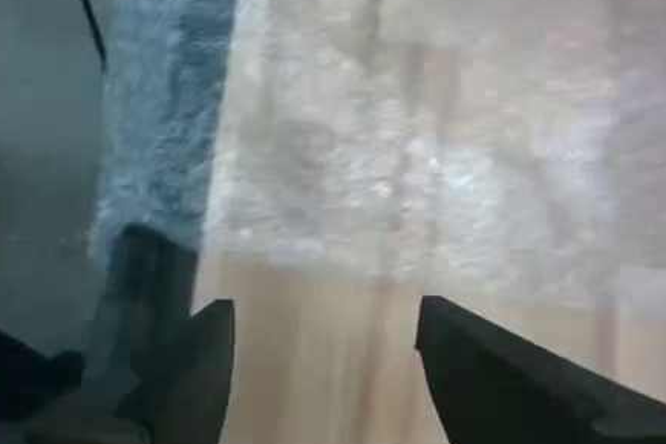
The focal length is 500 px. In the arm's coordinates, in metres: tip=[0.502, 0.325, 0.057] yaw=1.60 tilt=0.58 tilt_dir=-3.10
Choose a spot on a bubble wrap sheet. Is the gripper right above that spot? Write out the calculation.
Bubble wrap sheet: at (486, 126)
Spot straight below the gripper: (312, 323)
Error right in the image: about 0.063 m
Error up in the image: about 0.070 m
Image right, in the arm's axes = (cos(yaw), sin(yaw)) = (cos(1.60), sin(1.60)) = (-0.029, 1.000)
Image up, in the arm's axes = (-sin(yaw), cos(yaw)) = (-1.000, -0.029)
Move = error right * image right + error up * image up = 0.063 * (-0.029, 1.000) + 0.070 * (-1.000, -0.029) = (-0.072, 0.061) m
Target = tip + move = (0.502, 0.325) + (-0.072, 0.061) = (0.430, 0.386) m
Length of the move = sqrt((-0.072)^2 + 0.061^2) = 0.094 m
Lined up (within 0.02 m)? 0.094 >= 0.02, so no
